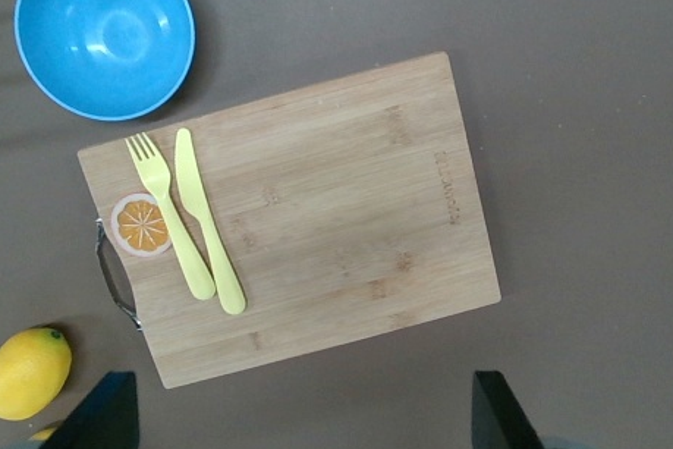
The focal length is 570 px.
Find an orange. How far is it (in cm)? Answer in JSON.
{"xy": [137, 222], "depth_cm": 49.5}
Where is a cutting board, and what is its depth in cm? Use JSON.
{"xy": [342, 185], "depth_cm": 50.0}
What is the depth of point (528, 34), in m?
0.496
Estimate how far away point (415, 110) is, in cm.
49.0
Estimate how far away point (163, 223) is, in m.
0.495
